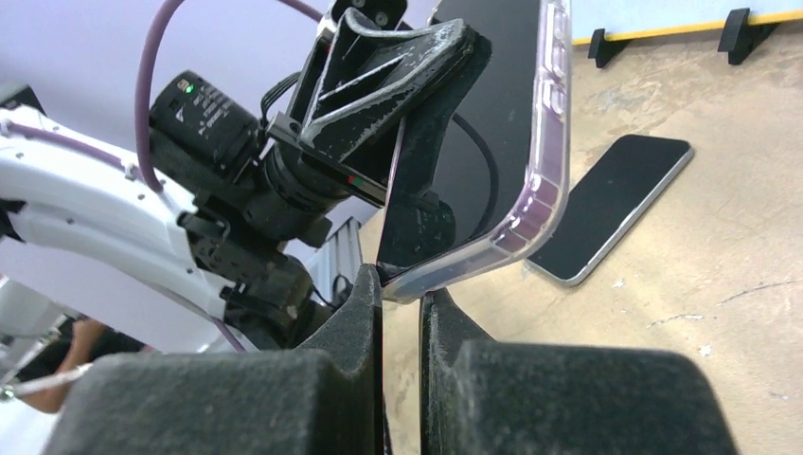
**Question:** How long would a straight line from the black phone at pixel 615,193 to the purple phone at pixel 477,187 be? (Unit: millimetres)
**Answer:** Around 269 mm, point to point.

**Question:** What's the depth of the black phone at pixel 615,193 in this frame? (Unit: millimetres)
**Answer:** Roughly 331 mm.

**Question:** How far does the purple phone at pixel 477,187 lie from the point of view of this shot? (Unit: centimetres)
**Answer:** That's 10.7 cm.

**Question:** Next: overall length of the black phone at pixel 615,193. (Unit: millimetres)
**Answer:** It's 146 mm long.

